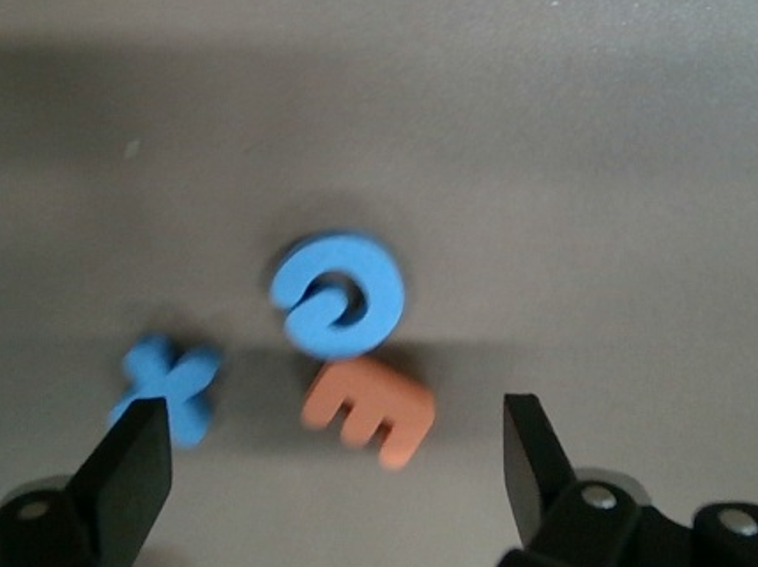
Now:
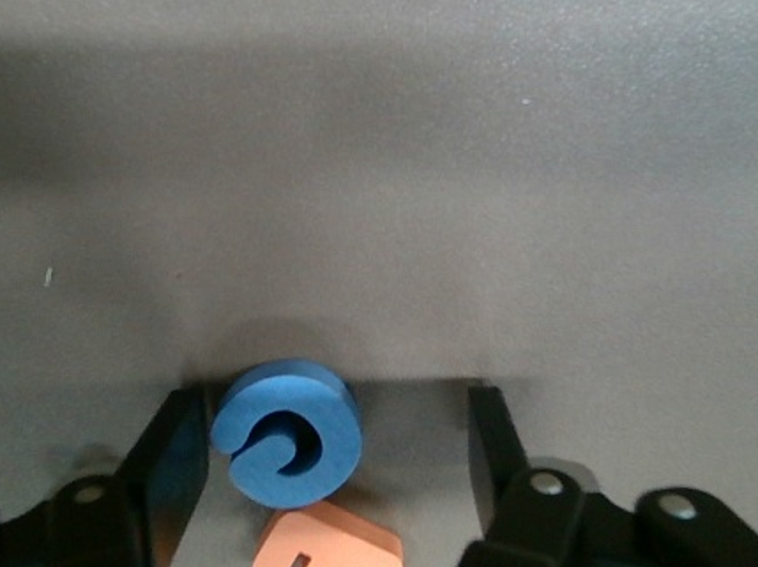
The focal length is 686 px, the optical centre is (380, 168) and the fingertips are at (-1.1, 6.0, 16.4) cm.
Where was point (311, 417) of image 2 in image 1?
[360, 277]
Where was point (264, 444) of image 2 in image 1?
[317, 299]
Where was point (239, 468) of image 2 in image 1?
[294, 323]
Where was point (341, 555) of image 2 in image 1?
[381, 403]
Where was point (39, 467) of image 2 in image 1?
[114, 323]
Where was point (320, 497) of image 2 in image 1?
[365, 350]
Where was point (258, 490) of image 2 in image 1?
[309, 343]
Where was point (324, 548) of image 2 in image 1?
[366, 395]
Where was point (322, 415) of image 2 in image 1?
[370, 276]
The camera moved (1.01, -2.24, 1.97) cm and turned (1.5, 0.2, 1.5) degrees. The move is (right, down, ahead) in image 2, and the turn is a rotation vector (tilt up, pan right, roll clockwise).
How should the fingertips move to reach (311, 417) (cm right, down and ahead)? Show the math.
Same point in image 1: (360, 277)
Lens distortion: small
With the camera's turn undone = (360, 277) rotated by (-1.5, -0.2, -1.5) degrees = (361, 296)
Disparity in y = 296 - 417 = -121 px
Pixels from centre = 296 - 168 = 128 px
Depth = (focal length * move down - pixels from centre * move ahead) / disparity = (686 * (-2.24) - 128 * 1.97) / (-121) = (-1536.64 - 252.16) / (-121) = -1788.8 / (-121) = 14.8 cm
Right of the camera = (x - centre x) * depth / focal length = (311 - 380) * 14.8 / 686 = -1.5 cm
Down from the camera = (y - centre y) * depth / focal length = (417 - 168) * 14.8 / 686 = 5.4 cm
Offset = (right, down, depth) - fingertips = (-1.5, 5.4, 14.8) - (-1.1, 6.0, 16.4) = (-0.4, -0.6, -1.6) cm
Would the fingertips close on that exact spot? yes
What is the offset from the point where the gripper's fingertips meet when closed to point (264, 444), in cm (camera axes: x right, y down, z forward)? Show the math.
Same point in image 1: (317, 299)
Lens distortion: small
With the camera's turn undone = (317, 299) rotated by (-1.5, -0.2, -1.5) degrees = (318, 319)
Disparity in y = 319 - 444 = -125 px
Pixels from centre = 319 - 168 = 151 px
Depth = (focal length * move down - pixels from centre * move ahead) / disparity = (686 * (-2.24) - 151 * 1.97) / (-125) = (-1536.64 - 297.47) / (-125) = -1834.11 / (-125) = 14.7 cm
Right of the camera = (x - centre x) * depth / focal length = (264 - 380) * 14.7 / 686 = -2.5 cm
Down from the camera = (y - centre y) * depth / focal length = (444 - 168) * 14.7 / 686 = 5.9 cm
Offset = (right, down, depth) - fingertips = (-2.5, 5.9, 14.7) - (-1.1, 6.0, 16.4) = (-1.4, -0.1, -1.7) cm
Would the fingertips close on that exact spot? yes
